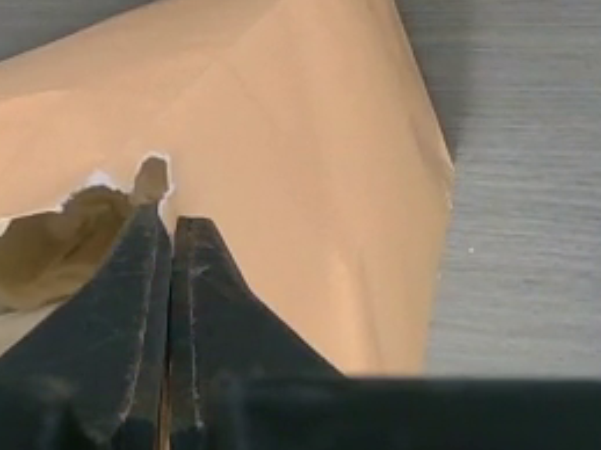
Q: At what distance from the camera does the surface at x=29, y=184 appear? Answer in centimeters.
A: About 14.1 cm
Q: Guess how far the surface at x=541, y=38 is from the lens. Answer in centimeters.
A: About 37.3 cm
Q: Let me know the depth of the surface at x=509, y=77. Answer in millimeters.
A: About 381 mm
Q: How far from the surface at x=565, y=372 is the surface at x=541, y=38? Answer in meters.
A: About 0.146 m
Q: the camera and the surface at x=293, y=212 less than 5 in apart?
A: No
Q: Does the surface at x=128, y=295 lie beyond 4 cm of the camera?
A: Yes
